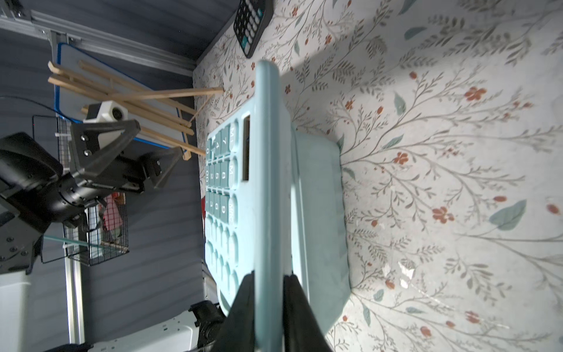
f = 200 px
1. How far does point [438, 27] lie from the point of view of this shot?
A: 48.9 cm
B: 22.5 cm
C: 10.4 cm
D: 4.8 cm
B
2. Can you measure the box wall seen at [319, 198] to point [199, 109]?
A: 30.3 cm
B: 63.1 cm
C: 91.1 cm
D: 43.7 cm
B
3. What depth would a depth sensor at the camera report for point [341, 204]?
A: 65.6 cm
B: 31.3 cm
C: 14.9 cm
B
4. Work out how far point [272, 84] is from point [438, 27].
A: 15.9 cm
B: 9.1 cm
C: 48.7 cm
D: 27.8 cm
D
